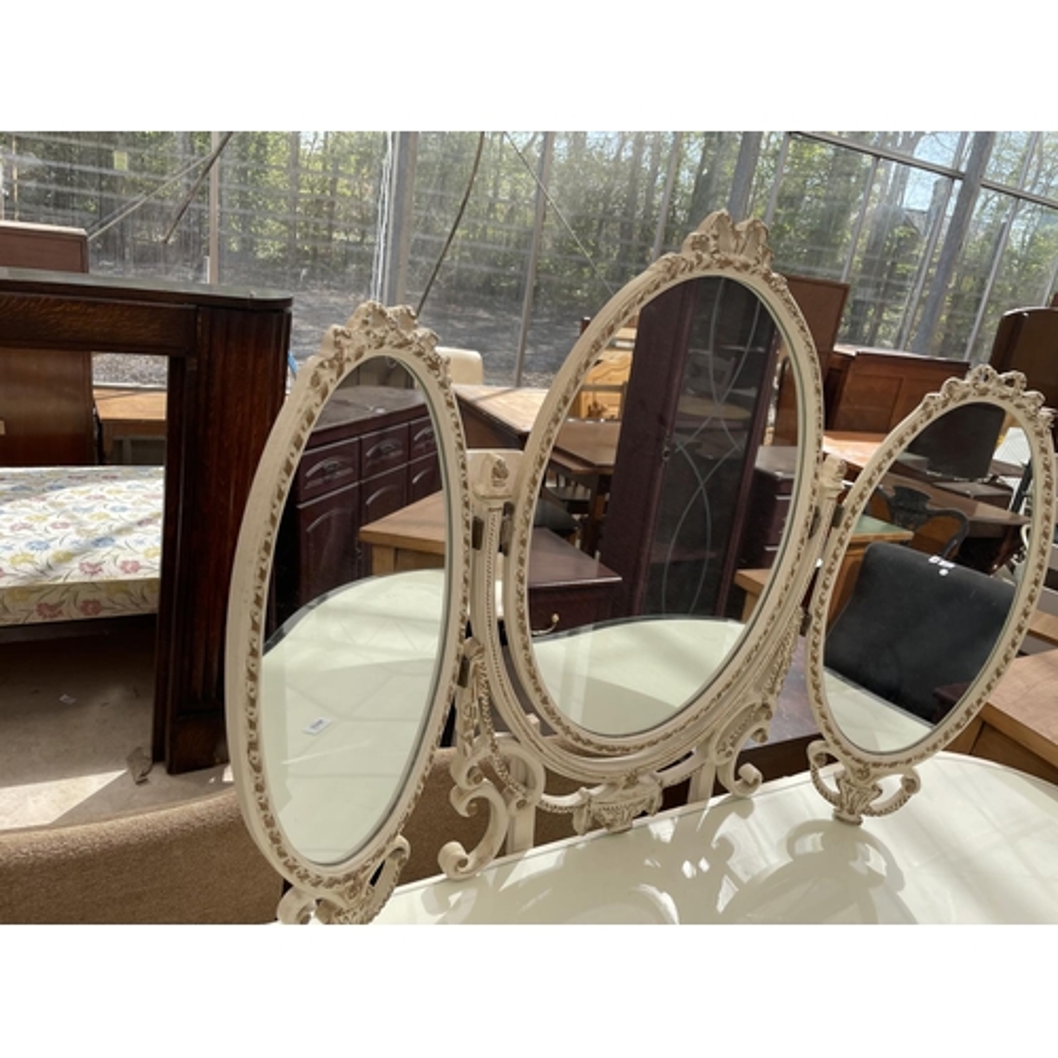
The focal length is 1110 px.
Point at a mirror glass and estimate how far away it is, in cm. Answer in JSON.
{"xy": [354, 614], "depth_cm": 95.9}
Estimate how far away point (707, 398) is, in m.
1.103
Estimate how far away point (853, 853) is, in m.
1.286
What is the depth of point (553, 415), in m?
0.959
